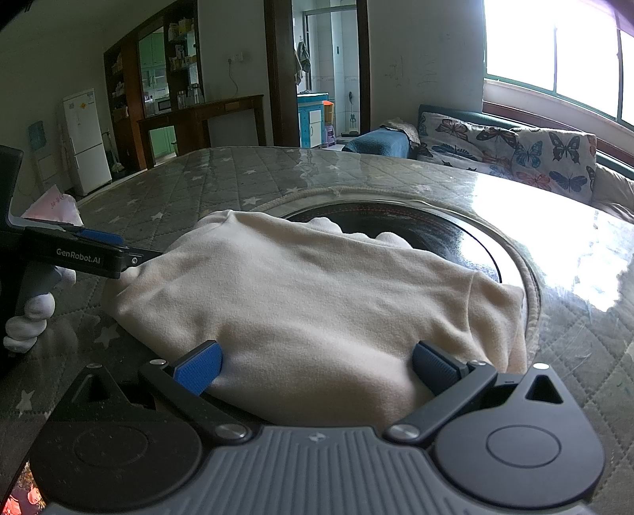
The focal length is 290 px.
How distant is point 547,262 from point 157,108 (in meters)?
5.322

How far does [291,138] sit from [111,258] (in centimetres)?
257.3

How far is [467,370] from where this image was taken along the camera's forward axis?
9.0 cm

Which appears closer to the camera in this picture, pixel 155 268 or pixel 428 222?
pixel 155 268

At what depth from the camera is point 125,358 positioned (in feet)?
0.523

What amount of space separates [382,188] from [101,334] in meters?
0.359

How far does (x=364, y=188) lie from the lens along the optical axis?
38.0cm

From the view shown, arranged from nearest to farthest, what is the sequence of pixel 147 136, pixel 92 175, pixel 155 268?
1. pixel 155 268
2. pixel 147 136
3. pixel 92 175

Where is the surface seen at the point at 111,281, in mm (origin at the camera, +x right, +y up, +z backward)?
(-152, -6, -180)

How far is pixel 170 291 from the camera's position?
0.593ft

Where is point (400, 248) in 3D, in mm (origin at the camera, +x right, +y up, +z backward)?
(65, 20, -220)

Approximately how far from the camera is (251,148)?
2.141ft

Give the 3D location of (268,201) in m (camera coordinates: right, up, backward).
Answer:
(-0.060, 0.090, -0.357)

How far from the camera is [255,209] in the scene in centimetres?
33.7

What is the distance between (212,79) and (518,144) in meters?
2.622

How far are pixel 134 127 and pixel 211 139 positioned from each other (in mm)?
2136

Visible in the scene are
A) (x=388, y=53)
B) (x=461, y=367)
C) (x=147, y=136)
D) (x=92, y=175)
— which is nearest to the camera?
(x=461, y=367)

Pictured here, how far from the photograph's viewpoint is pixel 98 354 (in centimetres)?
16.0

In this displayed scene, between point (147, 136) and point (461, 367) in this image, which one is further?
point (147, 136)

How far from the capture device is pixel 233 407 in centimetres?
13.4

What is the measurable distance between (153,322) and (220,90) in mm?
2885

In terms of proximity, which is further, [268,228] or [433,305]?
[268,228]

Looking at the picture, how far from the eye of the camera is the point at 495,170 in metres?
1.336
